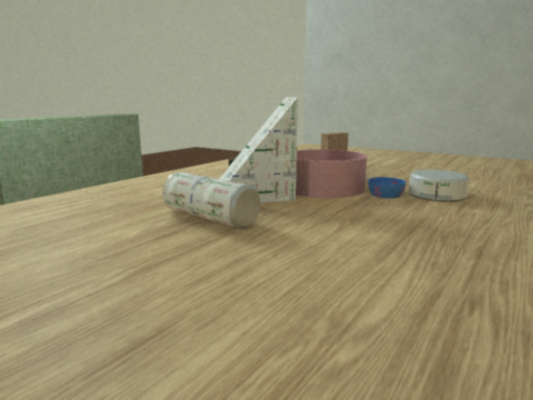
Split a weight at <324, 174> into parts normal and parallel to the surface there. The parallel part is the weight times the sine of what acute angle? 90 deg.
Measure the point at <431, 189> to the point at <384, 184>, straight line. 6.7 centimetres.
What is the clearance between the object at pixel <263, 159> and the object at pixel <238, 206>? 1.9 centimetres.
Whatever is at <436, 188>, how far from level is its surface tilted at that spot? 90 deg.
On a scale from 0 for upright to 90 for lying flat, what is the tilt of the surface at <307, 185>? 1 deg.
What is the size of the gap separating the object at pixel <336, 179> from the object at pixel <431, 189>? 6.9 centimetres.
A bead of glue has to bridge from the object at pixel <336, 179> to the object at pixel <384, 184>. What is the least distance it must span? 0.7 centimetres.
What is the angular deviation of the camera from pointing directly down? 75 deg.
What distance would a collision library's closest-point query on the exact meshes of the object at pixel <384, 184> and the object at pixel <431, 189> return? 0.7 centimetres.
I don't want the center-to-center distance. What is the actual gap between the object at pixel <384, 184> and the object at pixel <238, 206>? 21.7 centimetres.
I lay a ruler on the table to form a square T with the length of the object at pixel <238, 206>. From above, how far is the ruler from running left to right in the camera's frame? 50 deg.
